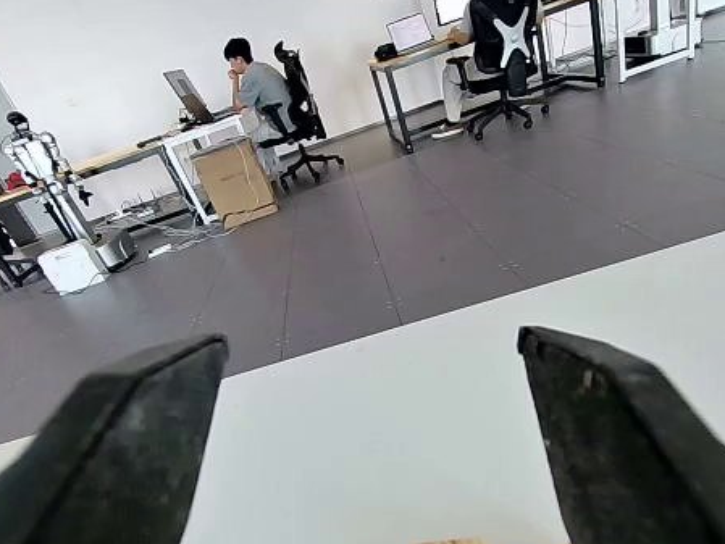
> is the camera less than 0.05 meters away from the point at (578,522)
no
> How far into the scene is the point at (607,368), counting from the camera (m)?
0.067
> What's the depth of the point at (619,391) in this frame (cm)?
6.4
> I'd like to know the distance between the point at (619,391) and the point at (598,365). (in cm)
0.6
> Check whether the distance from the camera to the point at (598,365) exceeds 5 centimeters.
yes
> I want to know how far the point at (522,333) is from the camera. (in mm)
98
